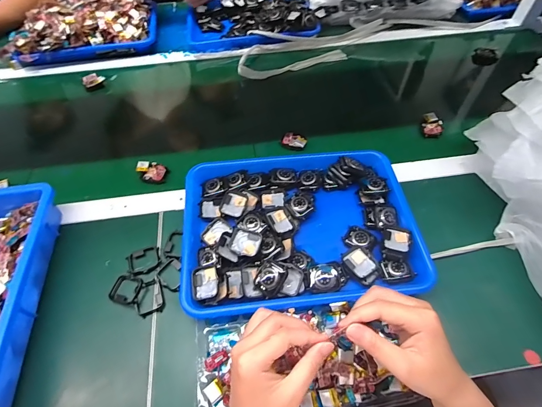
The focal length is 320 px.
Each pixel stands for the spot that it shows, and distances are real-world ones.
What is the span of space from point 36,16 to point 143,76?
656 mm

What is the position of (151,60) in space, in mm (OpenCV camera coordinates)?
(-284, -340, 769)

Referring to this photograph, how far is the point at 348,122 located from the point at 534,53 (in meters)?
1.120

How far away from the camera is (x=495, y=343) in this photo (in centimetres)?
43.8

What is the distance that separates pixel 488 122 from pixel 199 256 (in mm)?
484

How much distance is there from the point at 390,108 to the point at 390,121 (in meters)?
0.072

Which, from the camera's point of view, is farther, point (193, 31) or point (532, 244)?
point (193, 31)

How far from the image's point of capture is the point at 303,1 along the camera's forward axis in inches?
32.26

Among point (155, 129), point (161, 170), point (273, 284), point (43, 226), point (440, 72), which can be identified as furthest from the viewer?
point (155, 129)

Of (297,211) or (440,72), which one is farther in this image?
(440,72)

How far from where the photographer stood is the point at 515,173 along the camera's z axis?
419mm

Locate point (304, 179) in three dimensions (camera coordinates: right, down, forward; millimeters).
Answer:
(54, -38, 512)

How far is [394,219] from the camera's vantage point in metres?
0.472

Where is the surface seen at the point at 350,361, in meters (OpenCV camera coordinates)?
(0.092, 0.182, 0.371)

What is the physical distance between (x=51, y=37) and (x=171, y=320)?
724 mm

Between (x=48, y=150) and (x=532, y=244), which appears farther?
(x=48, y=150)

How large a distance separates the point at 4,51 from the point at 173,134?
0.918m

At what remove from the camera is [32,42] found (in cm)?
74.7

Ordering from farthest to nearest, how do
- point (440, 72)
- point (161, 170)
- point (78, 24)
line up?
point (440, 72)
point (78, 24)
point (161, 170)

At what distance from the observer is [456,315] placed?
47.1 centimetres

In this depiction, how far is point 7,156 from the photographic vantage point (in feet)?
4.992

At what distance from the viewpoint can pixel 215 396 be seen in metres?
0.361

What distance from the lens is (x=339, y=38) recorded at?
0.772m
